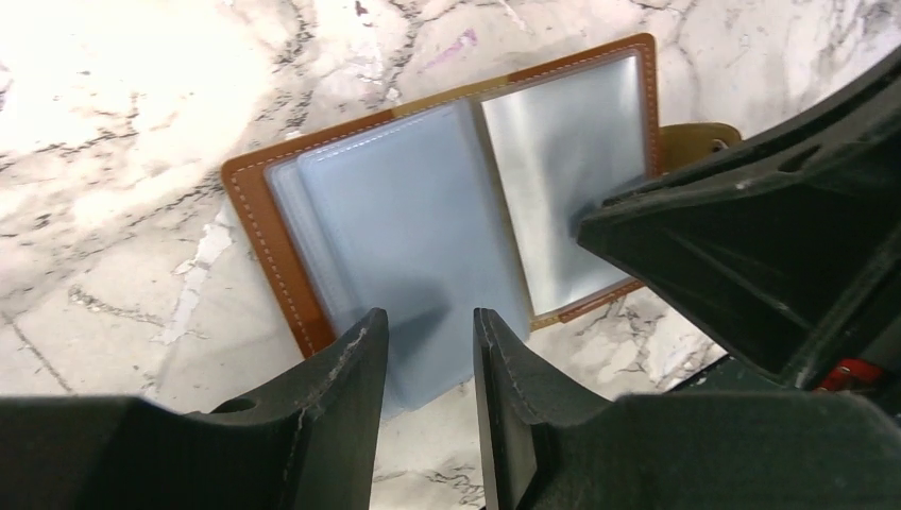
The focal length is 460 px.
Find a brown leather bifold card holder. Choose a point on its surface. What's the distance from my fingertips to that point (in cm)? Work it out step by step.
Where the fingertips would meet: at (432, 318), depth: about 14.9 cm
Brown leather bifold card holder: at (411, 209), depth: about 15.5 cm
Forward = object depth - fingertip depth = 15.5 - 14.9 = 0.6 cm
Right of the fingertips: about -0.7 cm
Down from the fingertips: about -3.6 cm
Distance = sqrt(forward^2 + right^2 + down^2) = sqrt(0.6^2 + (-0.7)^2 + (-3.6)^2) = 3.7 cm
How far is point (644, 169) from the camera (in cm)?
20.0
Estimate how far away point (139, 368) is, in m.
0.141
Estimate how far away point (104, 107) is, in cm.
12.4
